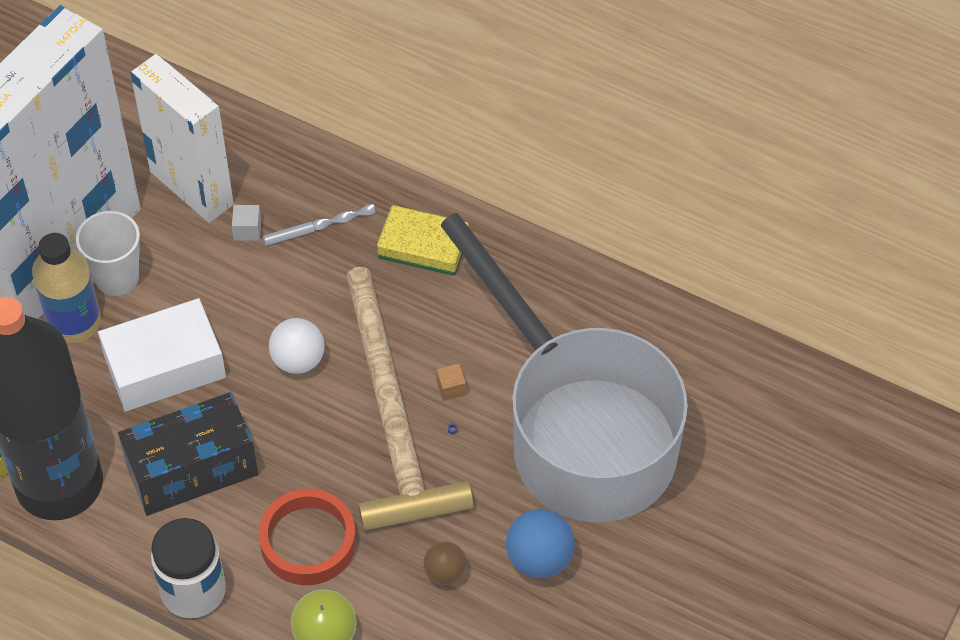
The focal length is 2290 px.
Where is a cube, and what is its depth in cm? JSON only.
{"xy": [246, 222], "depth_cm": 242.2}
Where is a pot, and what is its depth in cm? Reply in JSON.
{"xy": [586, 408], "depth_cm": 232.6}
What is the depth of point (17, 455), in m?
2.157
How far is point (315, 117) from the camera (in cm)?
338.0
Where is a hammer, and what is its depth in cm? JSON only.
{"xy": [395, 425], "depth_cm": 229.0}
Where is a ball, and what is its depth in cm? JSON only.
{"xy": [540, 543], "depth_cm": 217.7}
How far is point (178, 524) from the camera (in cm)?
214.9
